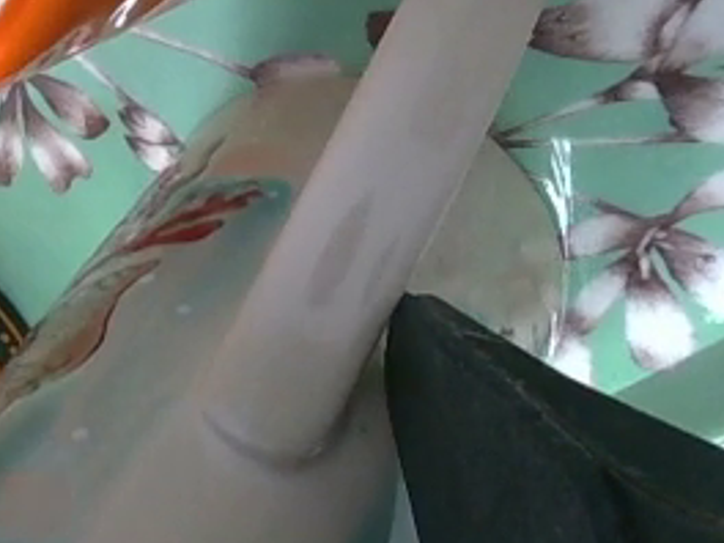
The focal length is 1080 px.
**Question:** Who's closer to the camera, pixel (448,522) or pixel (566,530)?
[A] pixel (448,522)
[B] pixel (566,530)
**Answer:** [B]

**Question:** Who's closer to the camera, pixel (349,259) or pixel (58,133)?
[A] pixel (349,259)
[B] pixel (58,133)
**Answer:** [A]

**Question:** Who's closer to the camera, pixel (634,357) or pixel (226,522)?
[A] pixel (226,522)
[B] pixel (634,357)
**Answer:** [A]

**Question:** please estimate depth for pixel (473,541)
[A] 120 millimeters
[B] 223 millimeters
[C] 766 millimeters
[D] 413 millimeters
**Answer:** [A]

